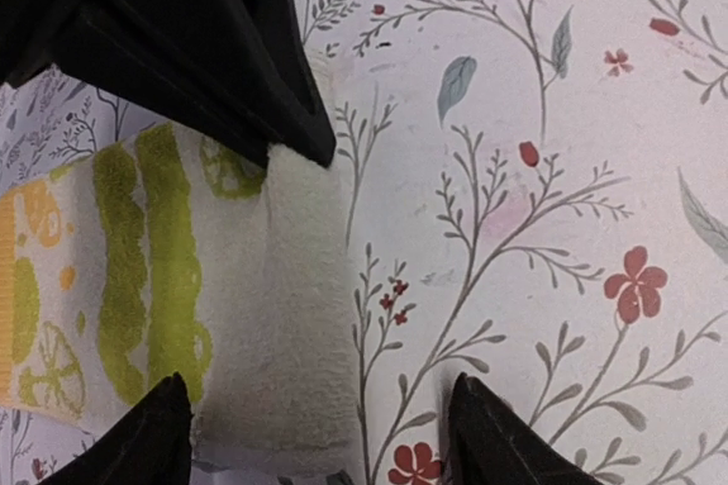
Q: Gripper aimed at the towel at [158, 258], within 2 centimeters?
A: No
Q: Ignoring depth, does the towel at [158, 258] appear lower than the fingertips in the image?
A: No.
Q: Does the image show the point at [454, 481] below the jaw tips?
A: Yes.
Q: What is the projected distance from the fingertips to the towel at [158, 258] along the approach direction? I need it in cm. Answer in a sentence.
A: The approach-axis offset between the TCP and the towel at [158, 258] is 5.6 centimeters.
